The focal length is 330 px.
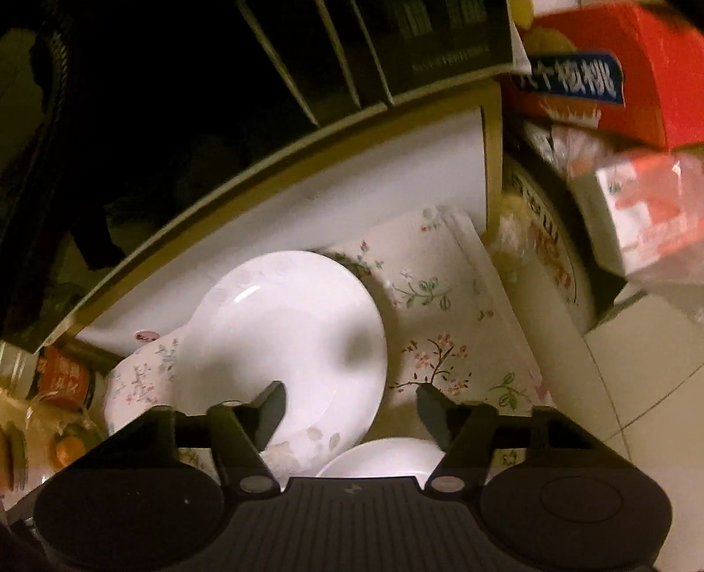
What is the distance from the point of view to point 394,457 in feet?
0.522

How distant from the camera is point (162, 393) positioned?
10.86 inches

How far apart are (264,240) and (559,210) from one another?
14.64 inches

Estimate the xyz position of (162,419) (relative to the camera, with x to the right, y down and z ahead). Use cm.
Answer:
(-5.2, 2.9, 7.3)

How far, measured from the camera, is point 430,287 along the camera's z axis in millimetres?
226

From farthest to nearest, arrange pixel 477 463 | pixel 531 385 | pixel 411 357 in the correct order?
pixel 411 357 → pixel 531 385 → pixel 477 463

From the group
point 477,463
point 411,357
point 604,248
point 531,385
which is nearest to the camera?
point 477,463

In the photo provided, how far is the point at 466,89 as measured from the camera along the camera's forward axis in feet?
0.606

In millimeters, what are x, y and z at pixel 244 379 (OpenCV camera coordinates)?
(-89, 57, 251)

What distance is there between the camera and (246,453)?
0.211ft

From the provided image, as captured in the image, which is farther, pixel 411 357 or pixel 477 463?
pixel 411 357

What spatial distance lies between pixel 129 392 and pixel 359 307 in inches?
10.86

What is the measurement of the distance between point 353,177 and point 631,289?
366mm

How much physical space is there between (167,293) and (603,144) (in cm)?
48.9

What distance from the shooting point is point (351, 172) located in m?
0.228

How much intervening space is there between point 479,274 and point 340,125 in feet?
0.447

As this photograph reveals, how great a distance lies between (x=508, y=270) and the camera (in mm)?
498

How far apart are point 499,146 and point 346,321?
0.197 meters

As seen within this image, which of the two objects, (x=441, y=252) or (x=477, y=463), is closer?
(x=477, y=463)

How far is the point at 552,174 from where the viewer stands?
333 mm

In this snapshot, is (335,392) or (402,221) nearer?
(335,392)

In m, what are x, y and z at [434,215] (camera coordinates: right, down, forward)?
(0.062, -0.073, 0.240)

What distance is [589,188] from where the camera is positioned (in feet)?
0.724
